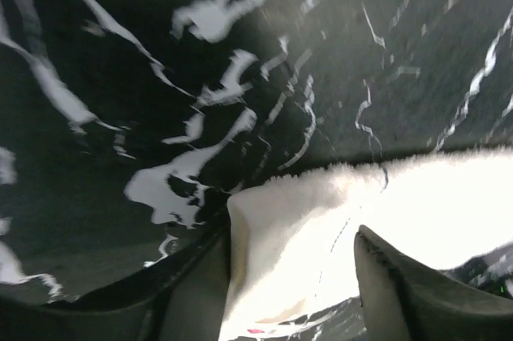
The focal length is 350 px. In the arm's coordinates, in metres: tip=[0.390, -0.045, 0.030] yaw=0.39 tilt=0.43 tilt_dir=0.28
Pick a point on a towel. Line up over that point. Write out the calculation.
Towel: pixel (510, 195)
Spot straight below the gripper: (290, 222)
Offset right in the image ≈ 0.172 m
Offset up in the image ≈ -0.081 m, ignoring height (the point only appears above the landing spot because of the viewpoint)
Image right, in the arm's axes = (cos(yaw), sin(yaw)) = (cos(0.39), sin(0.39)) = (0.925, 0.380)
Image up, in the arm's axes = (-sin(yaw), cos(yaw)) = (-0.380, 0.925)
Move = offset right × image right + offset up × image up = 0.172 × (0.925, 0.380) + (-0.081) × (-0.380, 0.925) = (0.190, -0.010) m
New position = tip + move = (0.390, -0.045) + (0.190, -0.010) = (0.580, -0.055) m
Length of the move = √(0.190² + (-0.010)²) = 0.190 m
Already lined up (within 0.02 m)? 0.190 ≥ 0.02, so no
